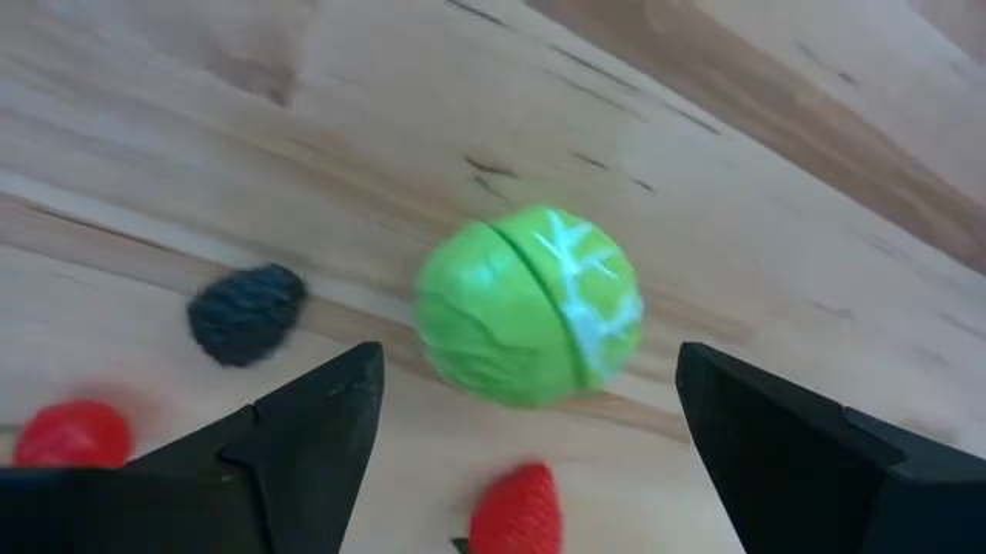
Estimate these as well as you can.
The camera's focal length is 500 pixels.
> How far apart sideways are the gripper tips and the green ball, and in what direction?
About 0.4 cm left.
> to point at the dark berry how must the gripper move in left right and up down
The offset is 6.8 cm left and 0.8 cm up.
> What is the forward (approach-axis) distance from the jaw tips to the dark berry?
About 1.0 cm, forward only.
